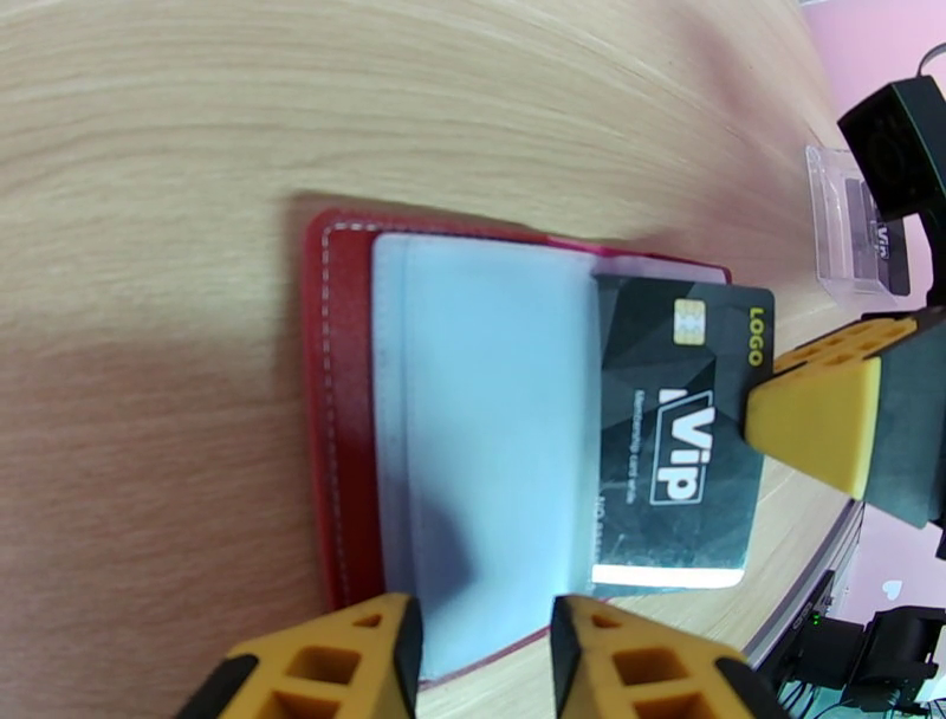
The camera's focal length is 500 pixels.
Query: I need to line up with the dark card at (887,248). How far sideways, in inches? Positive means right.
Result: 11.9
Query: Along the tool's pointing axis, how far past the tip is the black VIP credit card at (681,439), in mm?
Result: 40
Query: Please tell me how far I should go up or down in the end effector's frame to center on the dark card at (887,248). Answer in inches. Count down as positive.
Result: -1.8
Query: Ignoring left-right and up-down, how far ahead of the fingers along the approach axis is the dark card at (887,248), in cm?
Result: 21.1
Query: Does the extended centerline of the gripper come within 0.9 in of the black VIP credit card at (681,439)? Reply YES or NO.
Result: NO
